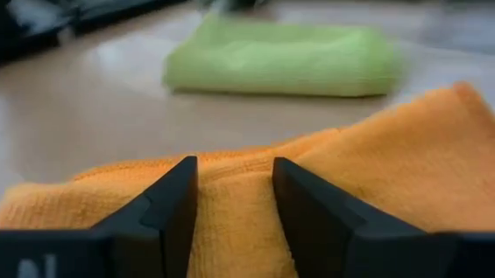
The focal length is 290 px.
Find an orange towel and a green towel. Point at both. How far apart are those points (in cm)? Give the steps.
Orange towel: at (408, 160), depth: about 10.9 cm
Green towel: at (246, 56), depth: about 20.2 cm
Gap in the image plane: about 8.1 cm
Depth gap = 20.2 - 10.9 = 9.3 cm
Straight-line distance = sqrt(gap in the image plane^2 + depth gap^2) = sqrt(8.1^2 + 9.3^2) = 12.3 cm
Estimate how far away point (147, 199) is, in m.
0.069
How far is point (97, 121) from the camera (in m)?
0.187
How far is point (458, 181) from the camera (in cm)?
10.3
